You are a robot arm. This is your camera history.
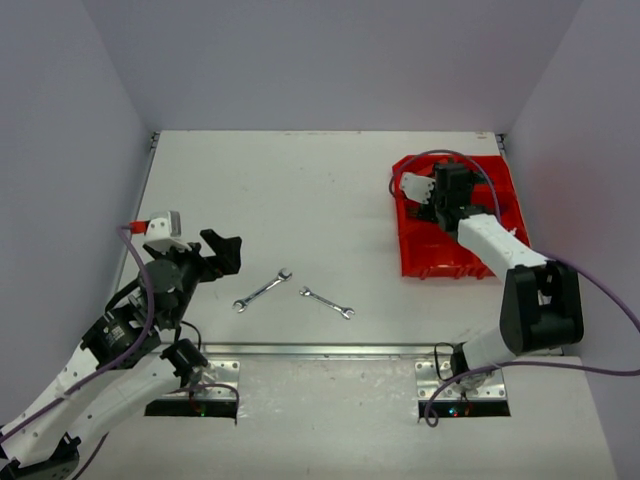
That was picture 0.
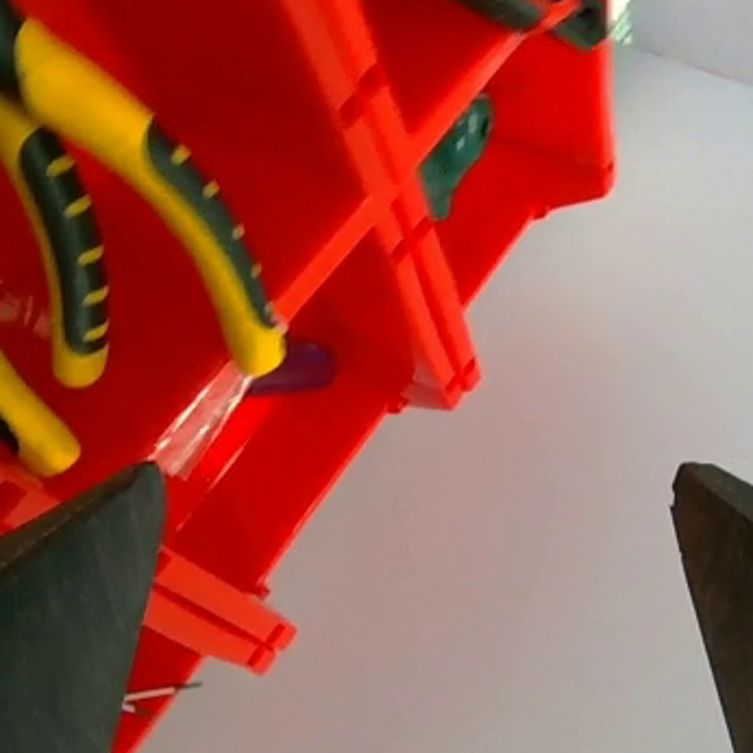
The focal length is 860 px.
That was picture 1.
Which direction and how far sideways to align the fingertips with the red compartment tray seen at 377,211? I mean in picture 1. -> Should be 1.1 cm to the left.
